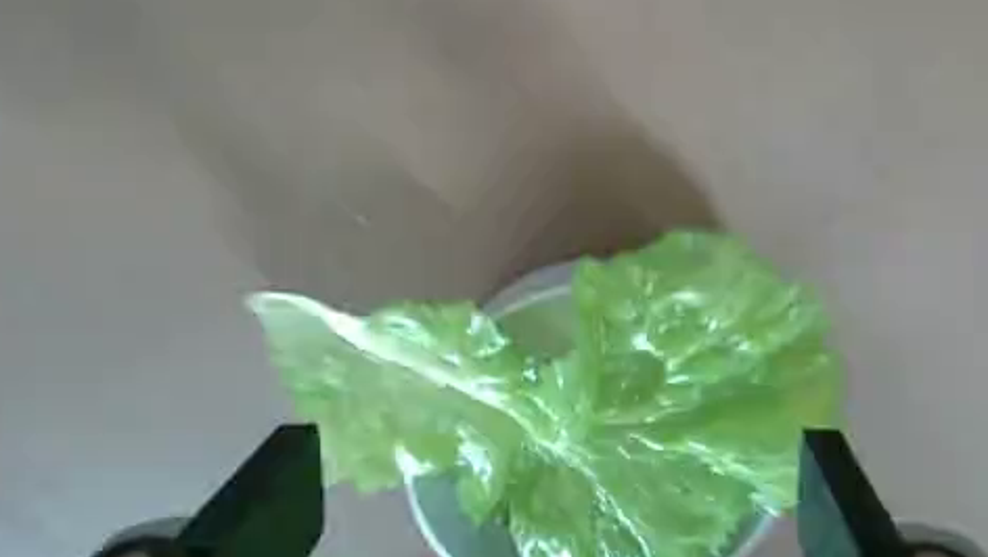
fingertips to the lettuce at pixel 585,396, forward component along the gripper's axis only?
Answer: Roughly 0.057 meters
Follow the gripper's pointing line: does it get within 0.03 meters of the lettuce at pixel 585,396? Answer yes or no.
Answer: Yes
